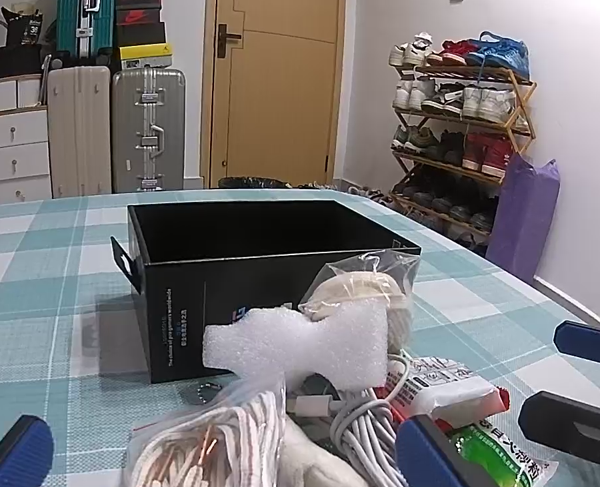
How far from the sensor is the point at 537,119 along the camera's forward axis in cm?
143.4

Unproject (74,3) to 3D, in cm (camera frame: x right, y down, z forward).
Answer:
(-94.1, -114.4, 142.5)

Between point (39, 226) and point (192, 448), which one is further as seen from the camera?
point (39, 226)

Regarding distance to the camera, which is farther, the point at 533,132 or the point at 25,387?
the point at 533,132

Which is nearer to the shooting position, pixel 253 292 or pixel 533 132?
pixel 253 292

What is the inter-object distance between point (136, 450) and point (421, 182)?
1912 millimetres

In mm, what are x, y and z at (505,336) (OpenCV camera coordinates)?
(182, 73, 318)

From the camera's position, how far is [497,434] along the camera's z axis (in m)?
0.177

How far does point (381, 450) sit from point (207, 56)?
2.439 metres

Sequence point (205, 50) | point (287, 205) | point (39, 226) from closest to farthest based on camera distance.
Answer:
point (287, 205)
point (39, 226)
point (205, 50)

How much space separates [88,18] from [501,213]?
1.895 metres

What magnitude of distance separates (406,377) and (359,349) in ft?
0.126

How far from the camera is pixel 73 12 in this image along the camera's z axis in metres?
1.440

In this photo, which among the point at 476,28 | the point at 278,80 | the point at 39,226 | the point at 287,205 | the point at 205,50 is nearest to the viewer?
the point at 287,205

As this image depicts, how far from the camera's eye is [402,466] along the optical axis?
10.1cm

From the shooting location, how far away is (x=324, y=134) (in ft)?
8.971

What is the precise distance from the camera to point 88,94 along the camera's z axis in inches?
62.22

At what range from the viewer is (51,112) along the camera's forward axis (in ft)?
5.039

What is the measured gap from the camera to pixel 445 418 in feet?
0.578

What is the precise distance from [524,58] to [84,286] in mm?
1716

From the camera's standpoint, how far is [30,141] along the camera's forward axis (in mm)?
1530

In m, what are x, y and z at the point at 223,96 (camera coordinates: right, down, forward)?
(-0.428, -0.895, 2.341)

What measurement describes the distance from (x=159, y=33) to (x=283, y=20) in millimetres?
902
